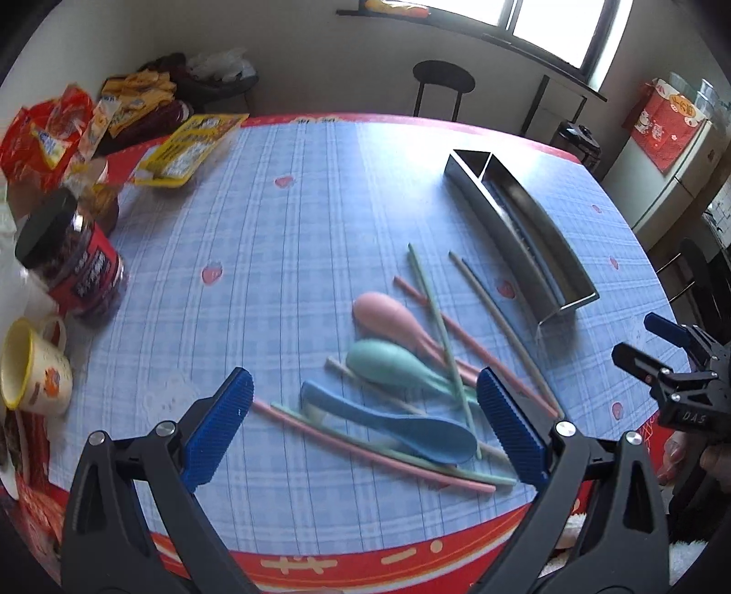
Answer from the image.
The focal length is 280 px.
The depth of the point at (168,269) is 10 inches.
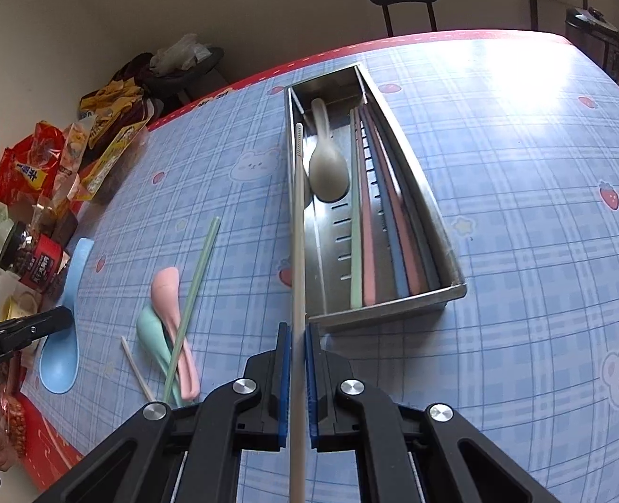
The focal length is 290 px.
The depth of the point at (355,260) is 8 inches.
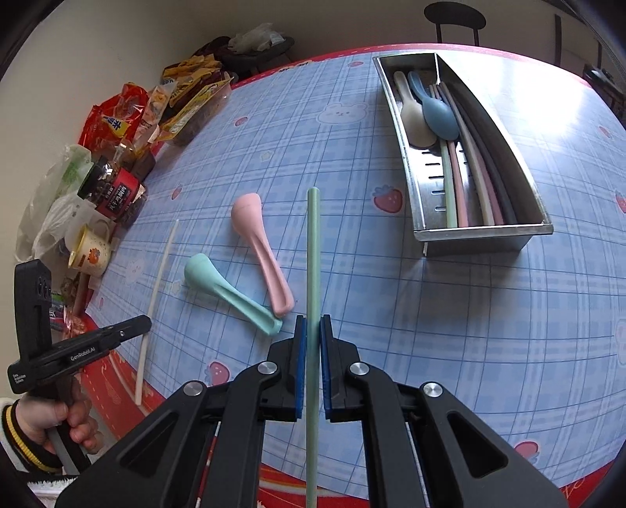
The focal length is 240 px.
The depth of the point at (335,110) is 10 inches.
